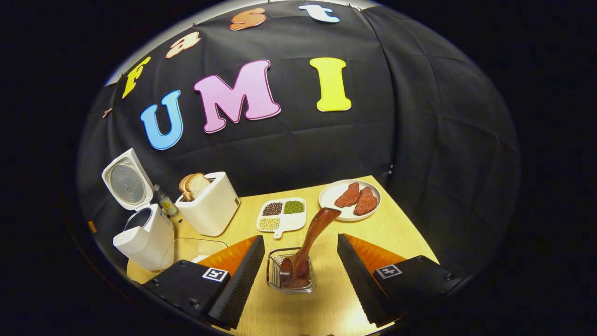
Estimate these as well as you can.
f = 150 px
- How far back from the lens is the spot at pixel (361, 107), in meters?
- About 0.610 m.
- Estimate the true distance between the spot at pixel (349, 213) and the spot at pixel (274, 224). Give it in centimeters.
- They're about 22.2 cm apart.
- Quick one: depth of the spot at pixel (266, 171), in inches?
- It's about 26.9 in away.
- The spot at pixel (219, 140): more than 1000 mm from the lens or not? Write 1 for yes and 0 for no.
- 0
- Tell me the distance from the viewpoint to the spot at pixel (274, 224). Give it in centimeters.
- Approximately 41.5 cm.
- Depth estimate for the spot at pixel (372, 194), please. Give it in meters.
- Depth: 0.438 m.
